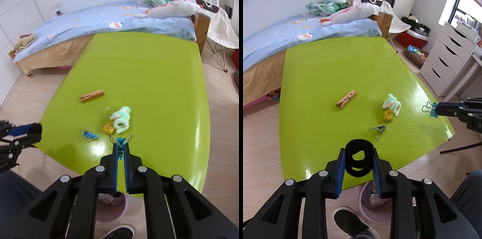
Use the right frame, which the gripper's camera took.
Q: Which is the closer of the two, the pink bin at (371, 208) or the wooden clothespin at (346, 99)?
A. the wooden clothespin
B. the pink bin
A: A.
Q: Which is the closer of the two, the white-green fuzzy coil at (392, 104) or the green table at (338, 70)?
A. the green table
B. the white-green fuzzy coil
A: B.
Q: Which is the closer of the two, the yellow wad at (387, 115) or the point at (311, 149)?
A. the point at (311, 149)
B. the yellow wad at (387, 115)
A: A.
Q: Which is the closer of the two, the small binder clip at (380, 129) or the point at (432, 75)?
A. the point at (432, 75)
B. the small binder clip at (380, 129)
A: B.
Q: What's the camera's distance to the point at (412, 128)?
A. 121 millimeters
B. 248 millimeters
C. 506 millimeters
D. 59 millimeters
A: B.
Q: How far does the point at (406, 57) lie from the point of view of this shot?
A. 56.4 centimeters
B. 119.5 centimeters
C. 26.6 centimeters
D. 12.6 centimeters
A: B.
